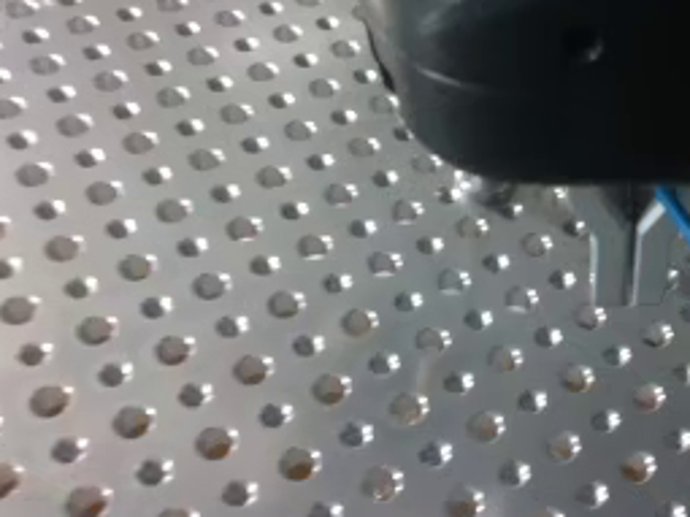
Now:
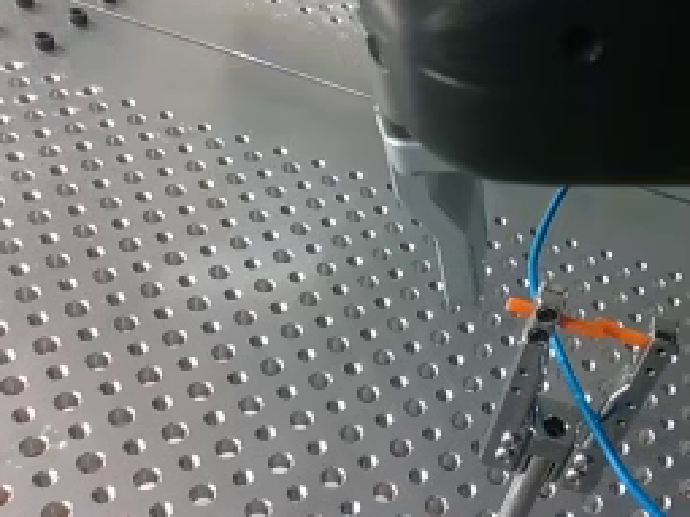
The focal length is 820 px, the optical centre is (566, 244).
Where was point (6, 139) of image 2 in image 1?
out of view
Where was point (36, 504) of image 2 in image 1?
[22, 57]
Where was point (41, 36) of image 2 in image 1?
out of view
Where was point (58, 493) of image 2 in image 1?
[45, 50]
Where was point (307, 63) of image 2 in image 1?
out of view
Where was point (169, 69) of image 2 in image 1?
out of view
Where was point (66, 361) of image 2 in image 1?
out of view
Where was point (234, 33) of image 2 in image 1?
out of view
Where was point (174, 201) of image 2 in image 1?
out of view
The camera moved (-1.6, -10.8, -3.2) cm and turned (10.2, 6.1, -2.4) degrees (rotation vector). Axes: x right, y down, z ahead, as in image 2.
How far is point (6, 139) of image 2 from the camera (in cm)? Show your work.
In image 1: out of view, so can't triangulate
Estimated depth ~ 38.8 cm
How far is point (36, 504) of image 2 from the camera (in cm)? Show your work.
In image 1: (22, 57)
Lens distortion: small
Corrected for the turn = (22, 57) rotated by (-10.2, -6.1, 2.4) degrees = (-90, 172)
Parallax in y = 172 - 504 = -332 px
Pixels from centre = 172 - 244 = -72 px
Depth = (focal length * move down - pixels from centre * move ahead) / parallax = (820 * (-10.8) - (-72) * (-3.2)) / (-332) = (-8856 - 230.4) / (-332) = -9086.4 / (-332) = 27.4 cm
